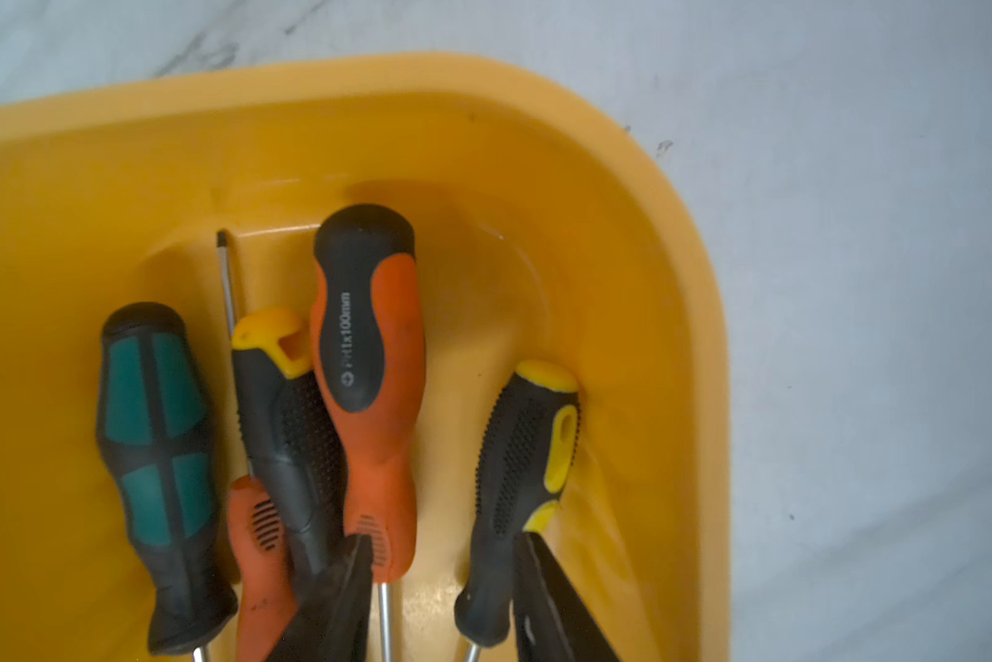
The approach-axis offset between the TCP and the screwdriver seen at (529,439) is 2 cm.
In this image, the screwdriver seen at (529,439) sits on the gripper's right.
